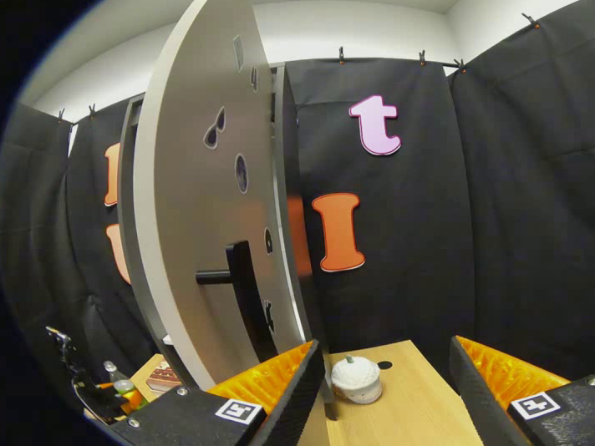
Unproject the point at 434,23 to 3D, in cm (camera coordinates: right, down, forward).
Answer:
(91.3, -186.6, 137.9)

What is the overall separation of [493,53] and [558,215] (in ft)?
2.631

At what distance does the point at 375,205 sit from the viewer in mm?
974

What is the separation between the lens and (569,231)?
0.475 meters

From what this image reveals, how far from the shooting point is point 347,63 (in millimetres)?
984

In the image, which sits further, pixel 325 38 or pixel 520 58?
pixel 325 38

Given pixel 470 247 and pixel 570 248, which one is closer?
pixel 570 248

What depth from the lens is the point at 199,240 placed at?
0.177 m

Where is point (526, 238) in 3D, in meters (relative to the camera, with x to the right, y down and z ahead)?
(0.756, 0.064, 0.655)

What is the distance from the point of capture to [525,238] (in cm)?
66.2

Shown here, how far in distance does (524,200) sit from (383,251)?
569 mm

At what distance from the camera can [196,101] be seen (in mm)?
172

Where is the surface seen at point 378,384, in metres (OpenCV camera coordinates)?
(0.183, 0.515, 0.599)

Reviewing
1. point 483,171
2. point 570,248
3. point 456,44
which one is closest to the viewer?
point 570,248

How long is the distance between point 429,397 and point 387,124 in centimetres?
110.8

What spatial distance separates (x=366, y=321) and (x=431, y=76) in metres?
1.272

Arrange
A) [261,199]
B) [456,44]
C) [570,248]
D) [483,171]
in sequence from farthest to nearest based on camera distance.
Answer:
[456,44] > [483,171] > [570,248] > [261,199]

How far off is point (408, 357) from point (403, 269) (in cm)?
39.4

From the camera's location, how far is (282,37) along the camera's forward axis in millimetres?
1406

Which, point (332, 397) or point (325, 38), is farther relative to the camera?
point (325, 38)

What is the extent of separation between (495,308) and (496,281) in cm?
13.5

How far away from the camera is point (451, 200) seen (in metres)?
0.929

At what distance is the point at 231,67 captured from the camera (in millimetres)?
237
